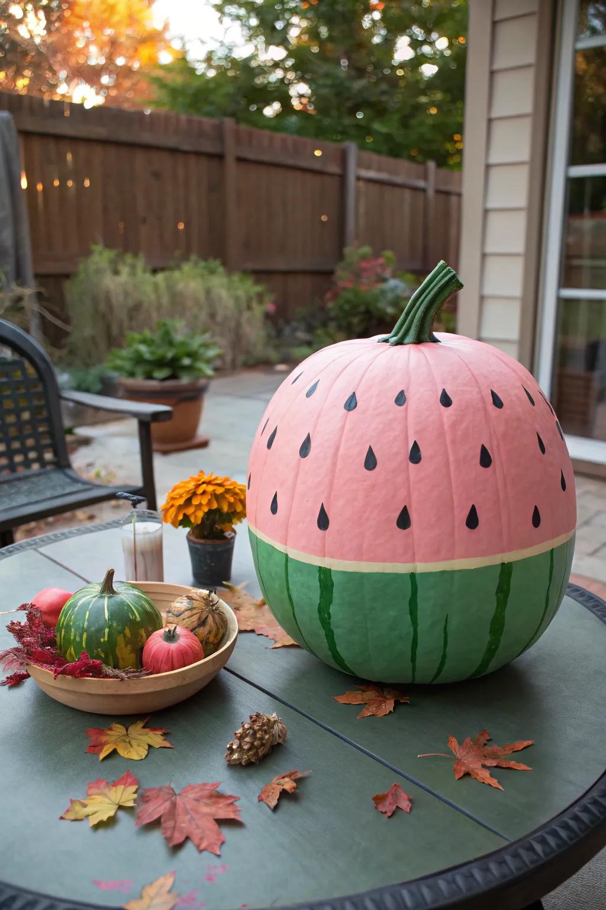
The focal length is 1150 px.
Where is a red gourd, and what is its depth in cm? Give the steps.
Location: (171, 650)
Opposite edges: (142, 658), (199, 641)
Apparent size = √((199 - 142)² + (658 - 641)²) = 59 px
Real size ≈ 6.7 cm
Depth = focal length × real size / apparent size = 1150 × 6.7 / 59 = 130.6 cm
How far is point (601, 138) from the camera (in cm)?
334.9
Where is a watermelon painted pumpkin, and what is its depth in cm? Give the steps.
Location: (411, 502)
Opposite edges: (422, 681), (425, 280)
Apparent size = √((425 - 422)² + (681 - 280)²) = 401 px
Real size ≈ 45.3 cm
Depth = focal length × real size / apparent size = 1150 × 45.3 / 401 = 129.9 cm
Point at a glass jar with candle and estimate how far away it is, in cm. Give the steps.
Location: (142, 545)
Opposite edges: (137, 497), (144, 580)
Apparent size = √((144 - 137)² + (580 - 497)²) = 83 px
Real size ≈ 11.9 cm
Depth = focal length × real size / apparent size = 1150 × 11.9 / 83 = 164.9 cm
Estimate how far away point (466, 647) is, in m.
1.297
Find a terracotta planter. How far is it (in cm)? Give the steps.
Location: (179, 404)
Opposite edges: (121, 376), (207, 442)
Apparent size = √((207 - 121)² + (442 - 376)²) = 108 px
Real size ≈ 39.8 cm
Depth = focal length × real size / apparent size = 1150 × 39.8 / 108 = 423.8 cm
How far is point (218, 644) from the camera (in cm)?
138.1
